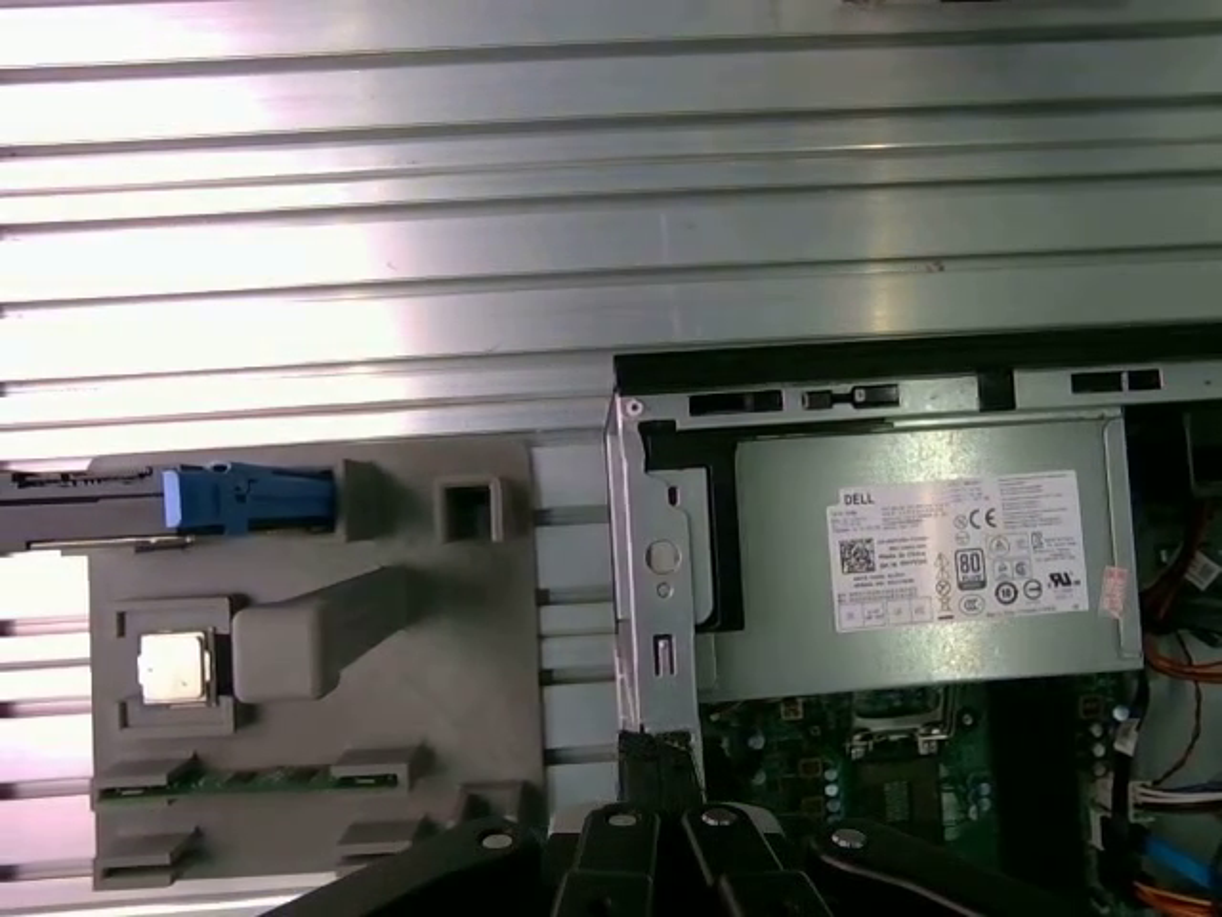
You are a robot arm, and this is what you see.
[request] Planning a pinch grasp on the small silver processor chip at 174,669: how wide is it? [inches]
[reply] 1.3 in.
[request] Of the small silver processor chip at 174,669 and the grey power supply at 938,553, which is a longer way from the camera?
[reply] The small silver processor chip.
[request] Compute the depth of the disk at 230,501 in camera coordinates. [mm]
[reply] 239 mm.
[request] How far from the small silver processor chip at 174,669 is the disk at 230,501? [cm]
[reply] 16.3 cm.
